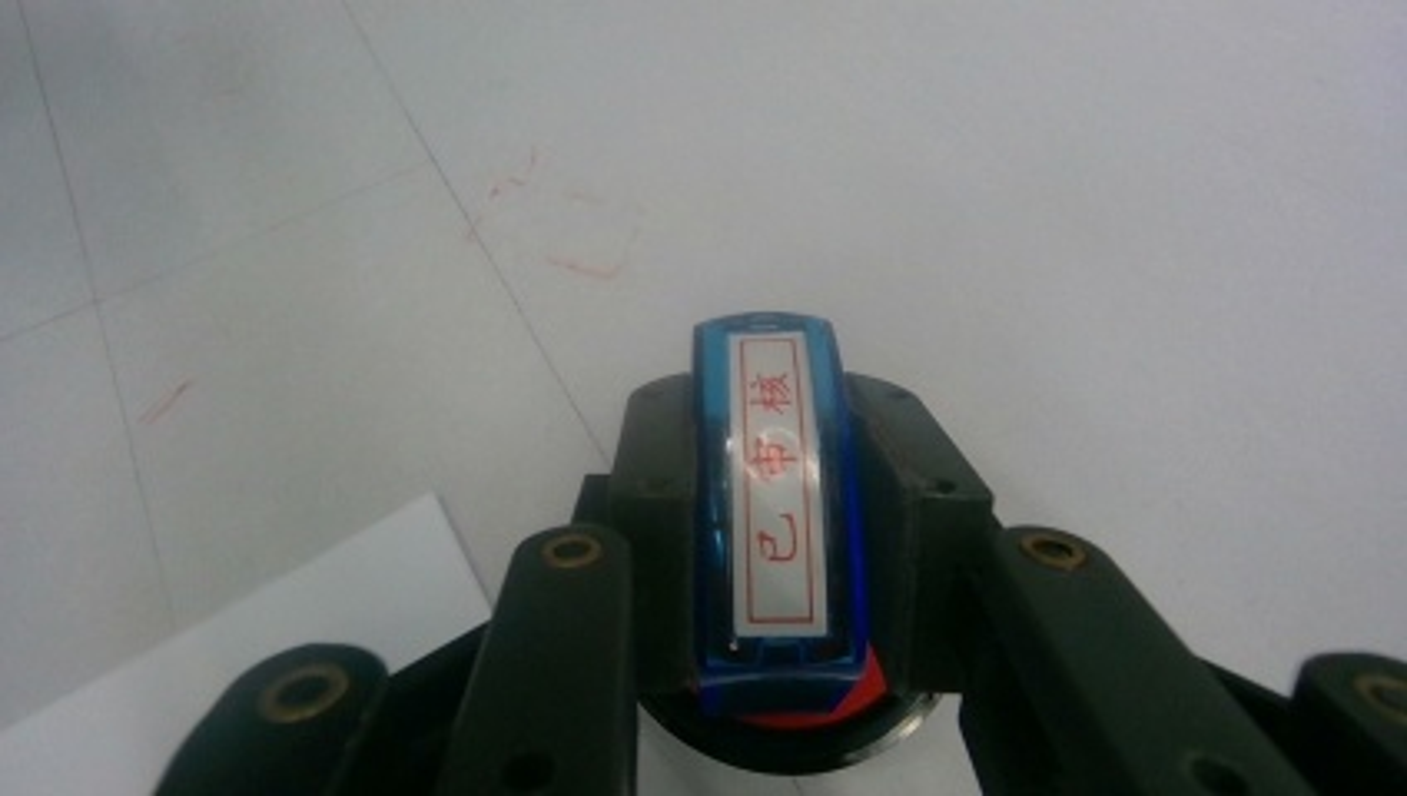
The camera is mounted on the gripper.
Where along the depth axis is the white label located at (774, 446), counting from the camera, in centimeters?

8.9 centimeters.

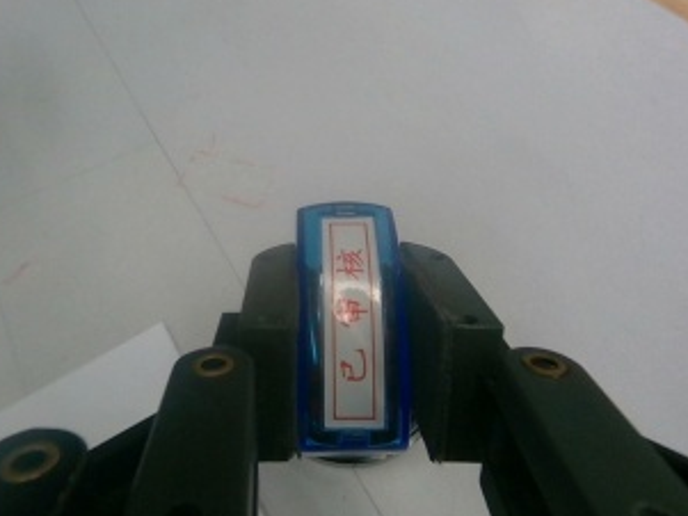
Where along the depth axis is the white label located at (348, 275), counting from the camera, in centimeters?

9.3 centimeters.

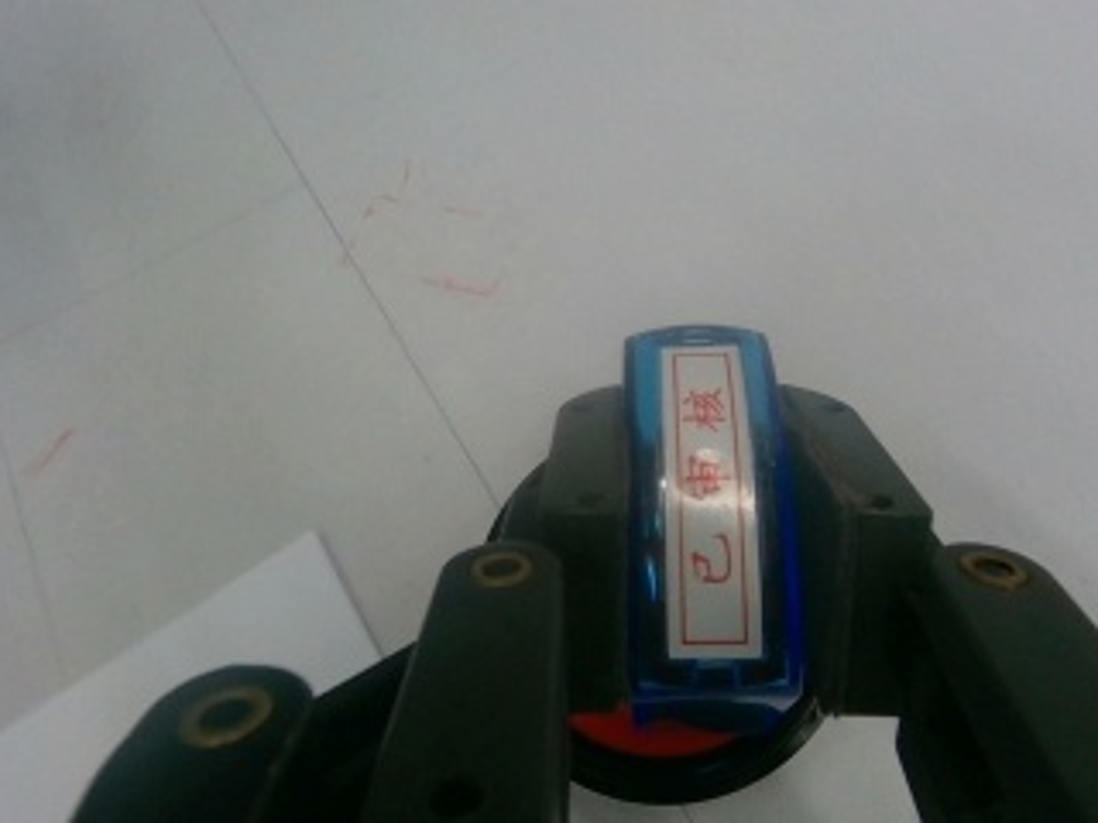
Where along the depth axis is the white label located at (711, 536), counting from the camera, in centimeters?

8.6 centimeters.

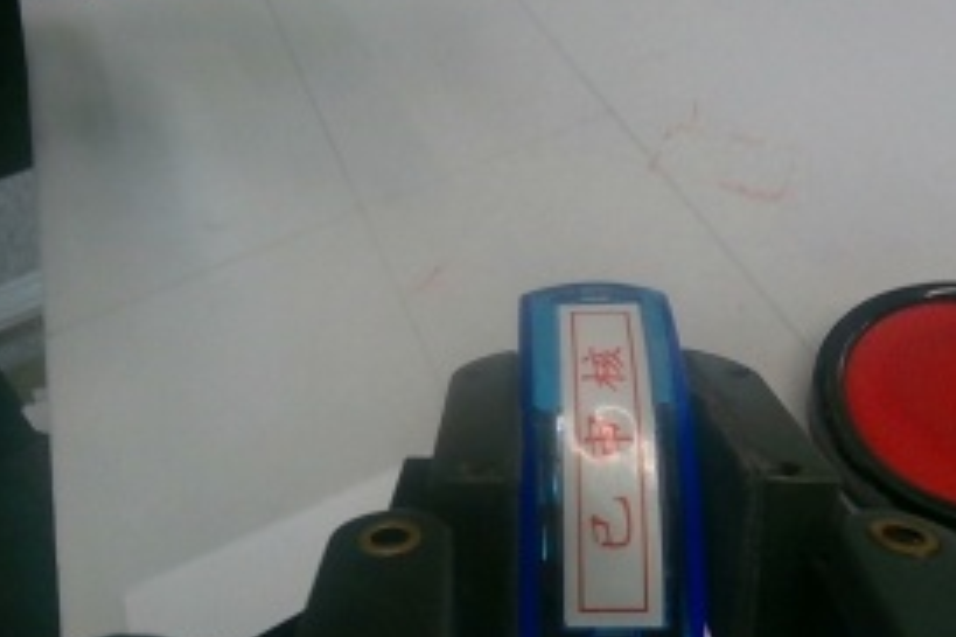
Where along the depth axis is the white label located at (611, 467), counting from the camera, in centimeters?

8.6 centimeters.

